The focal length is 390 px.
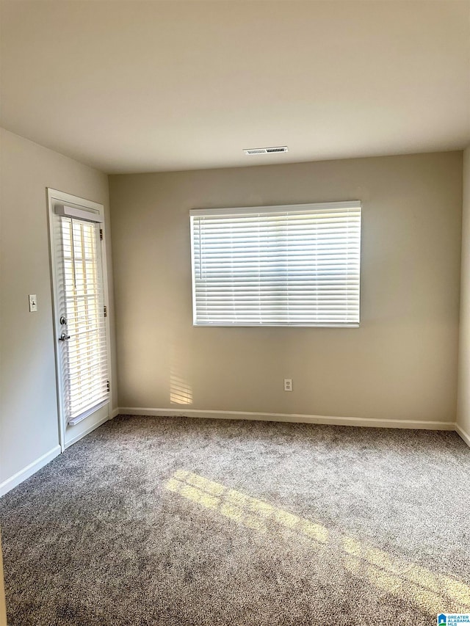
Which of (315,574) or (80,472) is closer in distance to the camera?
(315,574)

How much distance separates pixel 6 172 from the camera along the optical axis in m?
2.75

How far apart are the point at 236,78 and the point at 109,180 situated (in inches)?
95.5

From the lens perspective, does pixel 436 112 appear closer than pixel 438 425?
Yes

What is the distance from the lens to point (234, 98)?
2.32 m

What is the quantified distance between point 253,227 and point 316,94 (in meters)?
1.70

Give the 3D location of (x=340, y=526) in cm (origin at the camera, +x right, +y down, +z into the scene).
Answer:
(62, 125, 230)

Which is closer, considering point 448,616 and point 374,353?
point 448,616

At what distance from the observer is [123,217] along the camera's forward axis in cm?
412

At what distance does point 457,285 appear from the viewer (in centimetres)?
356

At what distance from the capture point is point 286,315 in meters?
3.92

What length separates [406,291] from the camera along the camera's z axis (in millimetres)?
3654

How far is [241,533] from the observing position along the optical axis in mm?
2252

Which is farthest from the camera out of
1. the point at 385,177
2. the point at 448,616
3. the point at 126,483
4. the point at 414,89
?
the point at 385,177

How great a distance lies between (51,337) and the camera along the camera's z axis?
3.22 meters

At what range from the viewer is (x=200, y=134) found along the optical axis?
9.52 ft

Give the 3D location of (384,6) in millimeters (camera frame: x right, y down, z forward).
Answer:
(591, -1210, 1551)

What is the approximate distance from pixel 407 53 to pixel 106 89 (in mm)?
1570

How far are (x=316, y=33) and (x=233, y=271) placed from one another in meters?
2.43

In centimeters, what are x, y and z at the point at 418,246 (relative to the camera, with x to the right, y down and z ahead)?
(168, -61, 361)

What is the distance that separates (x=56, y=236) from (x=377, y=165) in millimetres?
2906

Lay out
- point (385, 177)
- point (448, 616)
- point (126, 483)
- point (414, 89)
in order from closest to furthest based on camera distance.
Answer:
1. point (448, 616)
2. point (414, 89)
3. point (126, 483)
4. point (385, 177)

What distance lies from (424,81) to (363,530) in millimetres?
2541
